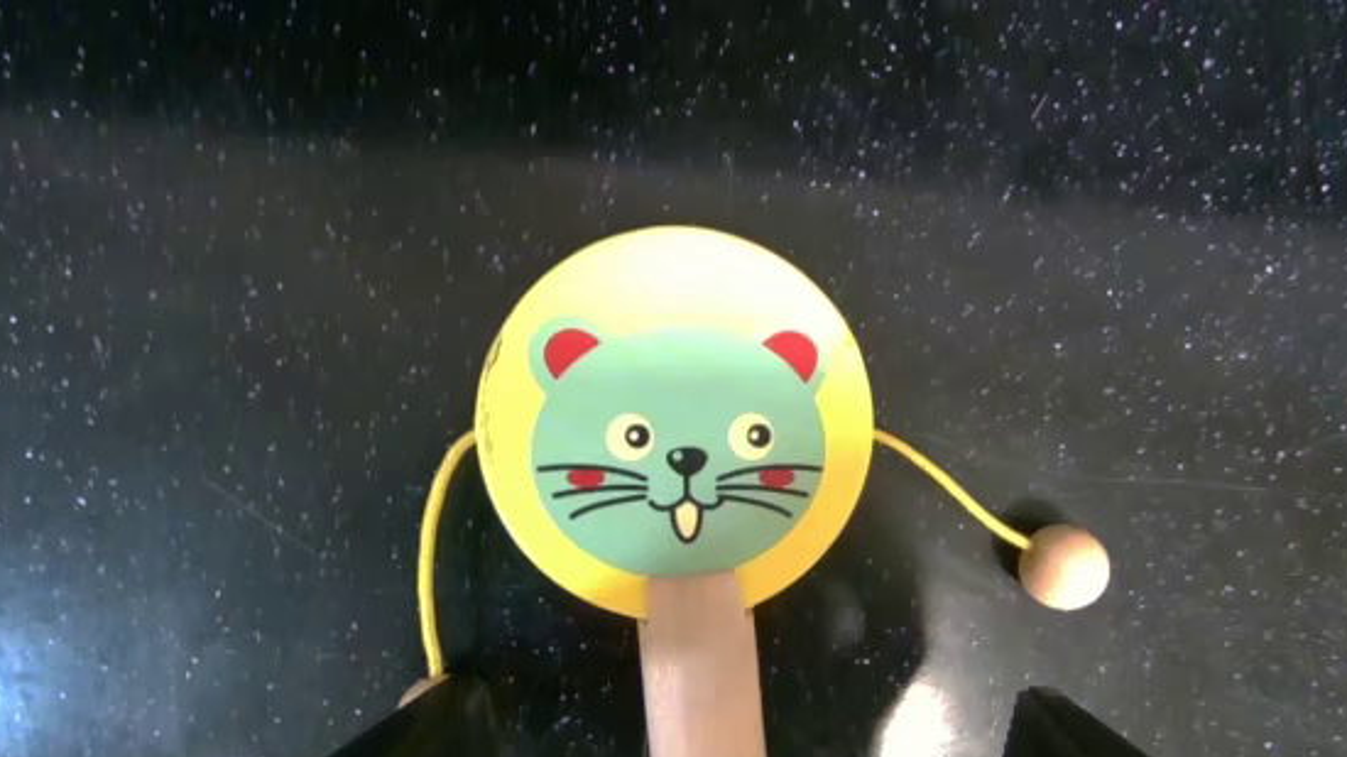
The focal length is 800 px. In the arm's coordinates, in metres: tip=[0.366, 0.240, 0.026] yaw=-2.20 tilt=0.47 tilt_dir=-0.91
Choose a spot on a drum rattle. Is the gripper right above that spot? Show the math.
Drum rattle: at (677, 469)
Where the gripper would land: (752, 694)
Error right in the picture ≈ -0.011 m
Error up in the picture ≈ 0.028 m
Picture right, in the arm's axes = (cos(yaw), sin(yaw)) = (cos(-2.20), sin(-2.20)) = (-0.589, -0.808)
Picture up, in the arm's axes = (-sin(yaw), cos(yaw)) = (0.808, -0.589)
Move = error right × picture right + error up × picture up = -0.011 × (-0.589, -0.808) + 0.028 × (0.808, -0.589) = (0.029, -0.008) m
New position = tip + move = (0.366, 0.240) + (0.029, -0.008) = (0.395, 0.232) m
Distance to move = √(0.029² + (-0.008)²) = 0.030 m
Lined up (within 0.02 m)? 0.030 ≥ 0.02, so no
